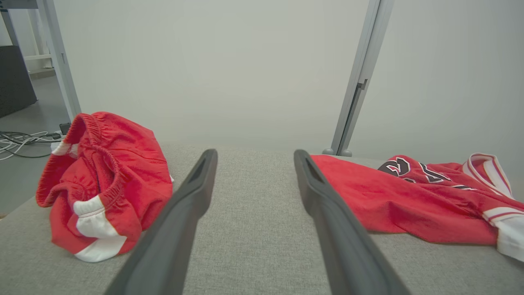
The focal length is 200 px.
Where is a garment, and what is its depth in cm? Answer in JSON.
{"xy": [97, 207], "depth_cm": 18.2}
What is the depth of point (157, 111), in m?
0.744
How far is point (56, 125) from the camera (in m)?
1.280
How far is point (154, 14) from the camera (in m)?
0.600
